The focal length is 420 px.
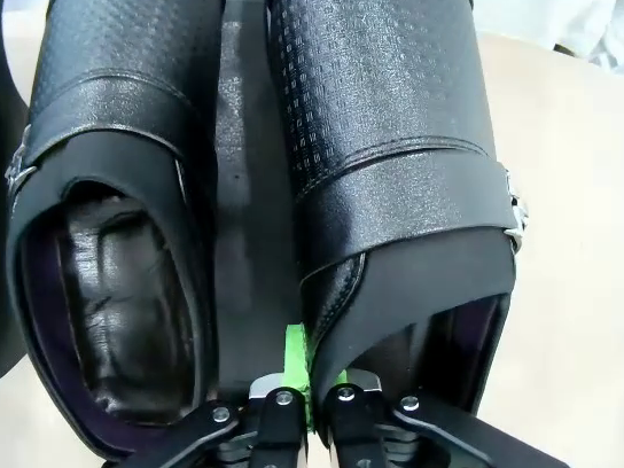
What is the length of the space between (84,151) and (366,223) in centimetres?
7.7

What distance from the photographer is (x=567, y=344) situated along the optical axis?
33.6cm

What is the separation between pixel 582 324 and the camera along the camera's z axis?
34.1 cm

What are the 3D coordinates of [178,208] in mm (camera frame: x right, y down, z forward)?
(-37, -7, 110)

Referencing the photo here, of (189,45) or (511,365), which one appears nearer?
(189,45)

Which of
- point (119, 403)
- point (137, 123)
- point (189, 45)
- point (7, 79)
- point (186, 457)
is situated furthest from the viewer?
point (7, 79)

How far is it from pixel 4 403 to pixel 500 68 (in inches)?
20.12

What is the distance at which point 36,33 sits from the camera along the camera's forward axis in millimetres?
256

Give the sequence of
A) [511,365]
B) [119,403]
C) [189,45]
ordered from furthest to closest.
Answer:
[511,365], [119,403], [189,45]

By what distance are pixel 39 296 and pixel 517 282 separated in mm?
341

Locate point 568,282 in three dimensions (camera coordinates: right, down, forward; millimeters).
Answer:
(242, 47, 338)

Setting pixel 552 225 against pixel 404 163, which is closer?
pixel 404 163

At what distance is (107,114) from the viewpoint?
0.103 m

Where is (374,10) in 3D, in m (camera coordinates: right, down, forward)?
(0.019, -0.066, 0.110)

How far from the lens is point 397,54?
10.8cm

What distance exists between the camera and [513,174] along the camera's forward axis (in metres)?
0.330

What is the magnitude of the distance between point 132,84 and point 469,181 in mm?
99

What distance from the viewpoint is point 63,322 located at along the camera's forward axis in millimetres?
143

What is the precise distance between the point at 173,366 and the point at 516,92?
355mm

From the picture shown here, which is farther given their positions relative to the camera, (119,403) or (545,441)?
(545,441)

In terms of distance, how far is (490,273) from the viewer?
0.098m

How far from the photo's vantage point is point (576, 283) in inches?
13.42

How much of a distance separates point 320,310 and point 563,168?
347mm
